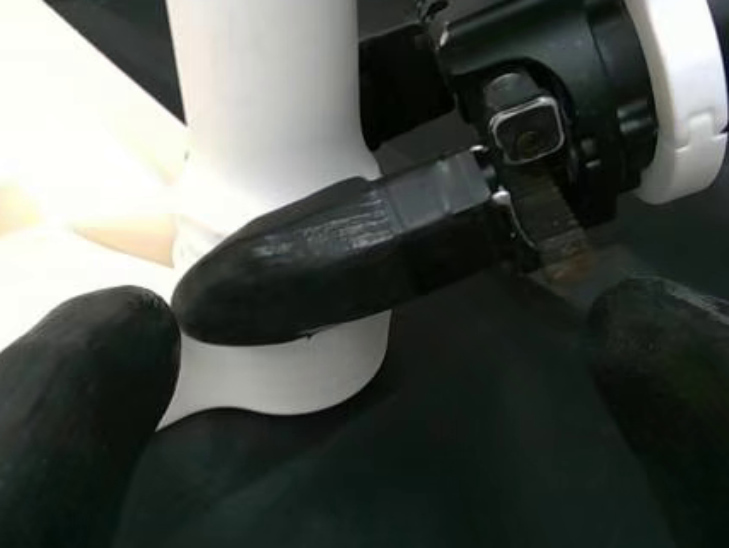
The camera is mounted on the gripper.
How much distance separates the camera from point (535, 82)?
That's 4.7 in.
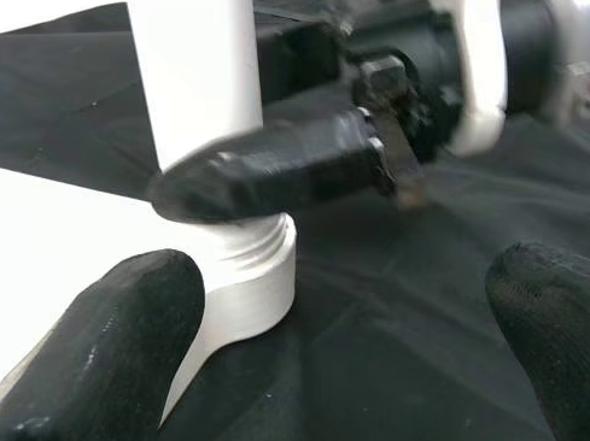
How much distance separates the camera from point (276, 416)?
That's 6.3 in.
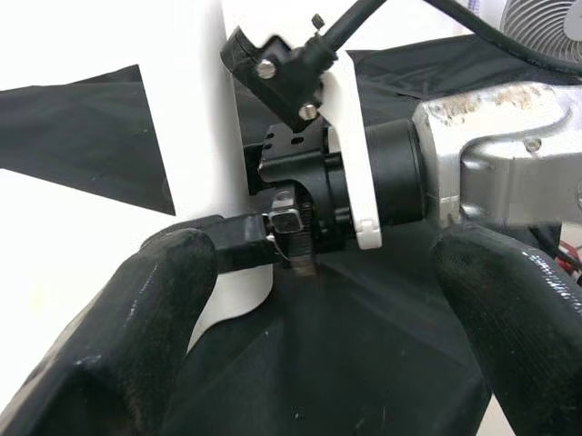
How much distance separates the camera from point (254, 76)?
That's 4.4 in.
